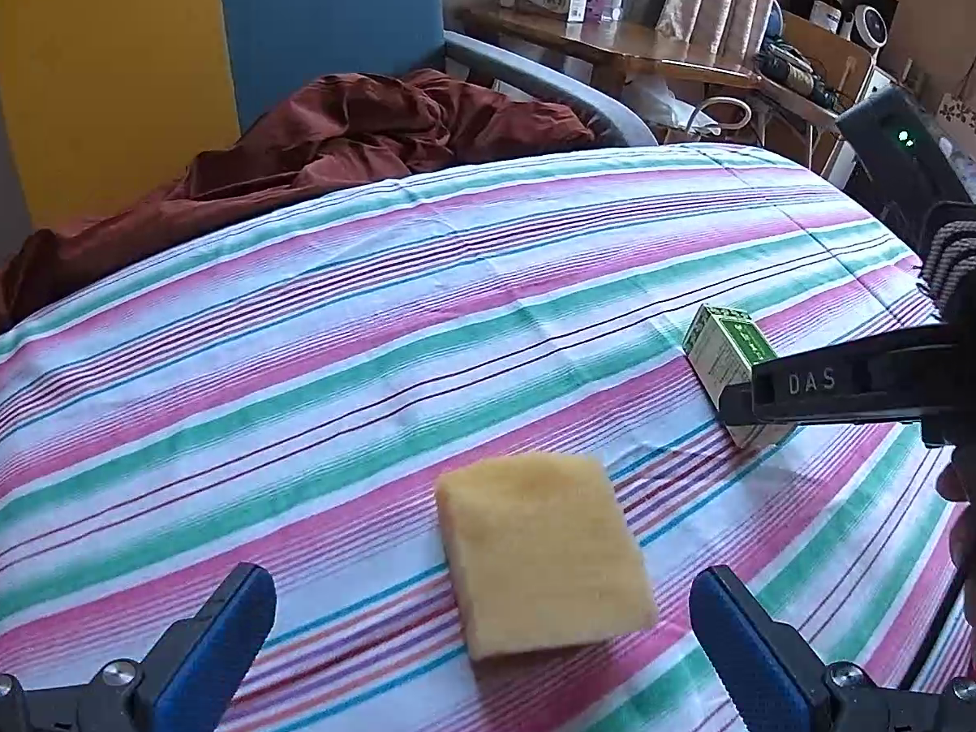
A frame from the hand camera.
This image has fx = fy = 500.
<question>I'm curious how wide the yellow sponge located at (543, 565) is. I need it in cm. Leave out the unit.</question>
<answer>6</answer>
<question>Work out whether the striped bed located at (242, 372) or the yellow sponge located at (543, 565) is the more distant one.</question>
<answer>striped bed</answer>
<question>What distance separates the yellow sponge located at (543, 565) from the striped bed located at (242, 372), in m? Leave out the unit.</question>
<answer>0.16</answer>
